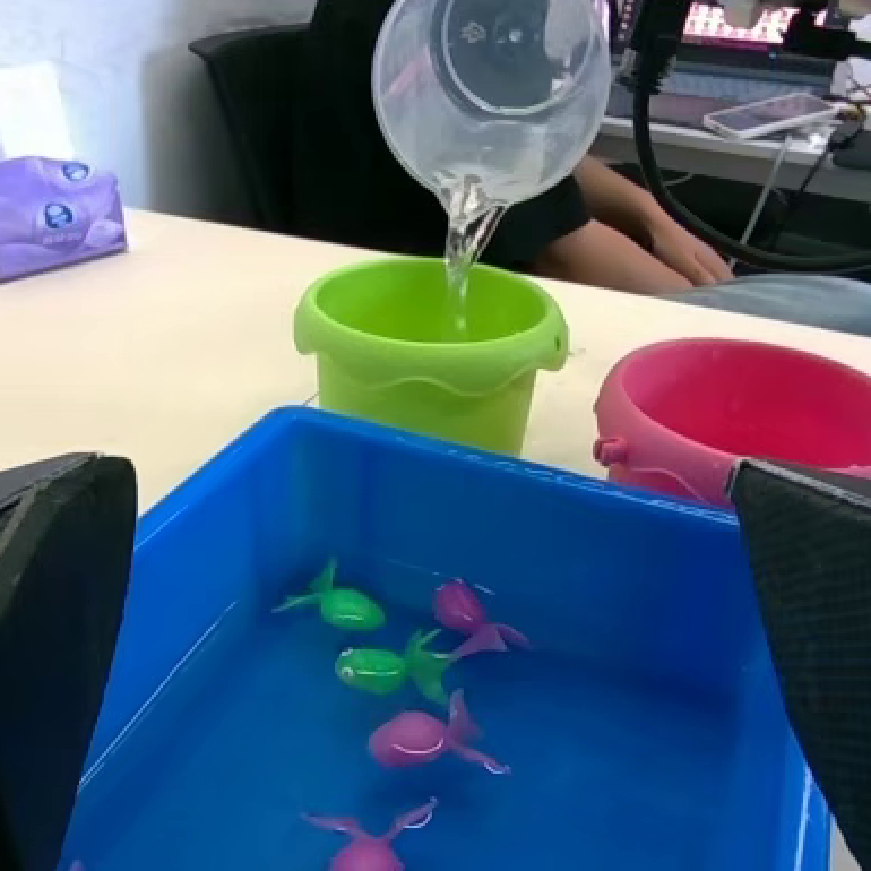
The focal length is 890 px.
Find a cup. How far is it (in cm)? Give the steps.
Position in the image: (494, 73)
Opposite edges: (374, 99), (607, 99)
Size in pixels = 607 - 374 = 233 px
Actual size ≈ 10.0 cm
Depth = focal length · actual size / size in pixels = 890 · 10.0 / 233 = 38.2 cm
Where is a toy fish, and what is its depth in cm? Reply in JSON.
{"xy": [397, 734], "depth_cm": 27.0}
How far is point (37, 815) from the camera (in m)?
0.069
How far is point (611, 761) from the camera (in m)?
0.271
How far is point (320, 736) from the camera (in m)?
0.282
